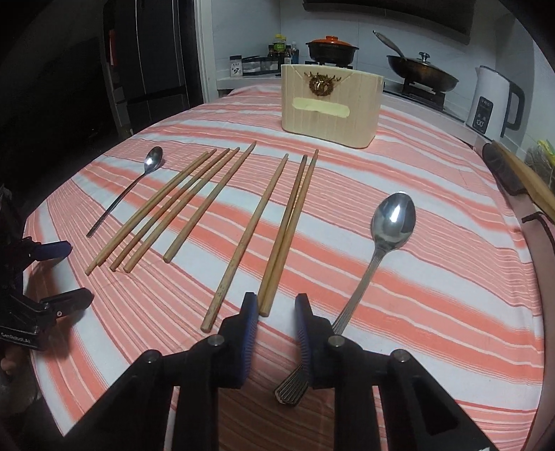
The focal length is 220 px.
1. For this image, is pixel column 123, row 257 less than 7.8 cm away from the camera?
No
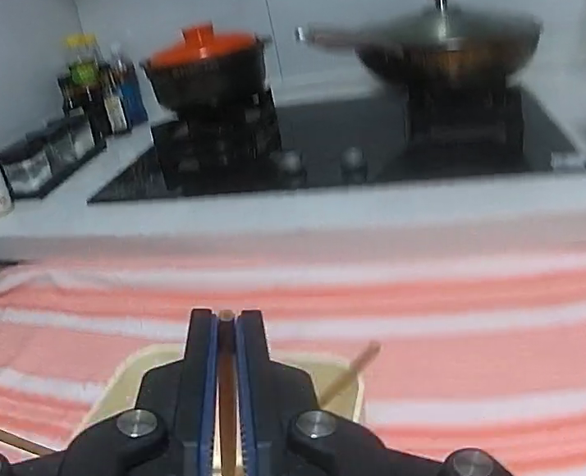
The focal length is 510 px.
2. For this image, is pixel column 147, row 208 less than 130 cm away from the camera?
Yes
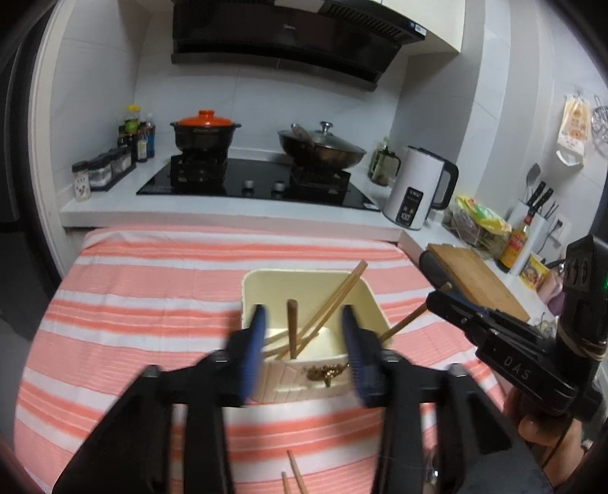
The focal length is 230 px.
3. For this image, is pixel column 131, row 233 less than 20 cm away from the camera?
No
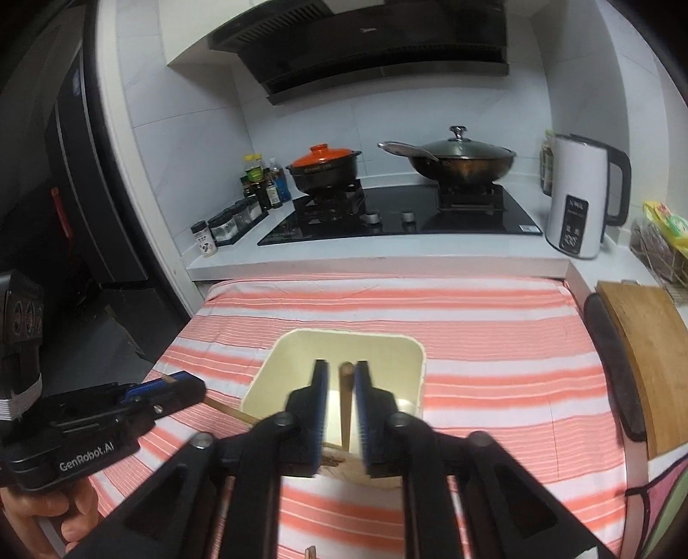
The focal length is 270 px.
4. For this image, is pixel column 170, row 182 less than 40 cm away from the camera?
No
